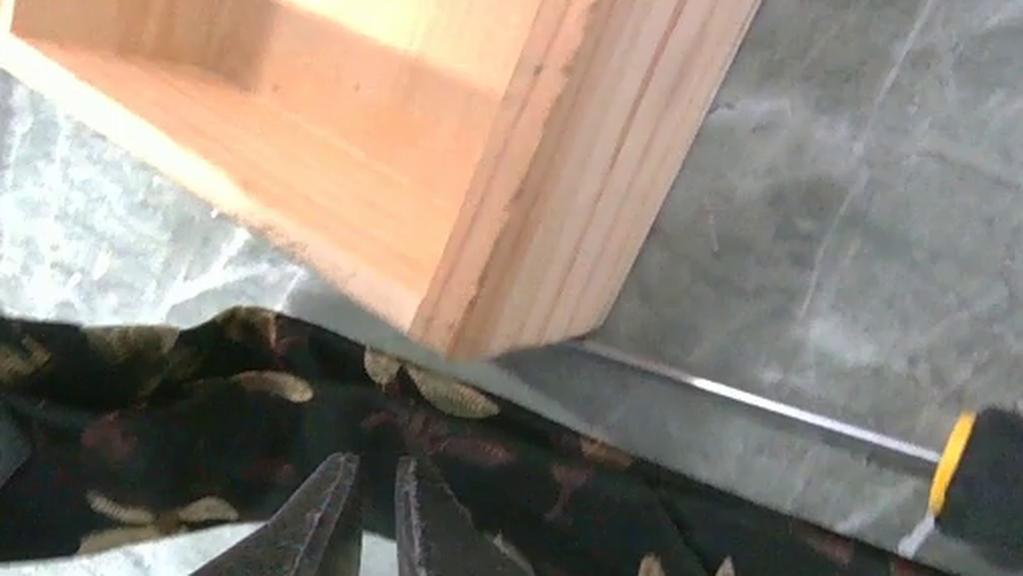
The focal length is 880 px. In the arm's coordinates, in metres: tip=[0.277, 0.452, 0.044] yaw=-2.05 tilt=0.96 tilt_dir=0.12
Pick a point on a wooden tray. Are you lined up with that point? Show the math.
Wooden tray: at (411, 65)
Where the gripper would land if lowered vertically: (473, 446)
Gap right in the image ≈ -0.010 m
Gap up in the image ≈ 0.073 m
Image right, in the arm's axes = (cos(yaw), sin(yaw)) = (cos(-2.05), sin(-2.05)) = (-0.461, -0.887)
Image up, in the arm's axes = (-sin(yaw), cos(yaw)) = (0.887, -0.461)
Move = gap right * image right + gap up * image up = -0.010 * (-0.461, -0.887) + 0.073 * (0.887, -0.461) = (0.069, -0.025) m
Target = tip + move = (0.277, 0.452) + (0.069, -0.025) = (0.346, 0.427) m
Distance to move = sqrt(0.069^2 + (-0.025)^2) = 0.073 m
Lined up (within 0.02 m)? 0.073 >= 0.02, so no
